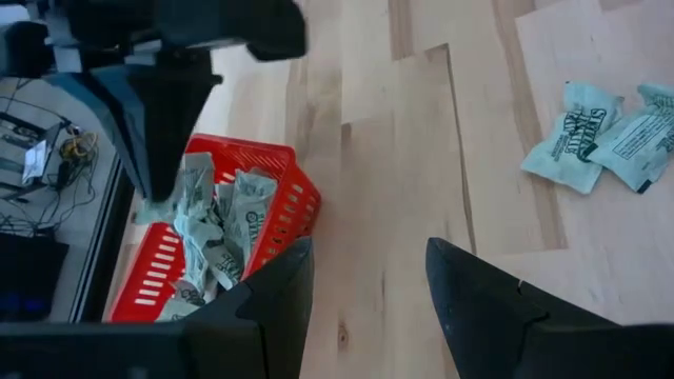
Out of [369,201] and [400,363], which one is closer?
[400,363]

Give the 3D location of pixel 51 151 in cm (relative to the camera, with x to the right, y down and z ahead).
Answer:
(-207.8, -29.9, 242.6)

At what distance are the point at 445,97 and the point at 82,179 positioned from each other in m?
2.748

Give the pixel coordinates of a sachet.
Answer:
(147, 211)

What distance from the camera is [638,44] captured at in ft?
0.599

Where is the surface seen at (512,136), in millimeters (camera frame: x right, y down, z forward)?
(101, -33, 200)

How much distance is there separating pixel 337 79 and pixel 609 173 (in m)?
0.200

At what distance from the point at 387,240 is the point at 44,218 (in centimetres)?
299.7

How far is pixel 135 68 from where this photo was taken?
6.24 inches

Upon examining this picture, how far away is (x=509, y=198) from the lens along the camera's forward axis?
189mm

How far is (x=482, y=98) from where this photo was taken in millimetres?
217

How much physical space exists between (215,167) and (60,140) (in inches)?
116.74

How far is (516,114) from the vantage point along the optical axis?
0.202m

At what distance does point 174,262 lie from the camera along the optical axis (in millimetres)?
264

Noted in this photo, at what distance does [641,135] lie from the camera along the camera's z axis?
0.159 m

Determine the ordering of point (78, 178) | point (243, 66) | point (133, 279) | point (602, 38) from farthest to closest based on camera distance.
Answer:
point (78, 178) → point (243, 66) → point (133, 279) → point (602, 38)

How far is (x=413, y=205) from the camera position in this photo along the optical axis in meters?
0.216

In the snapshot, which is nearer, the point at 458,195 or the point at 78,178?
the point at 458,195
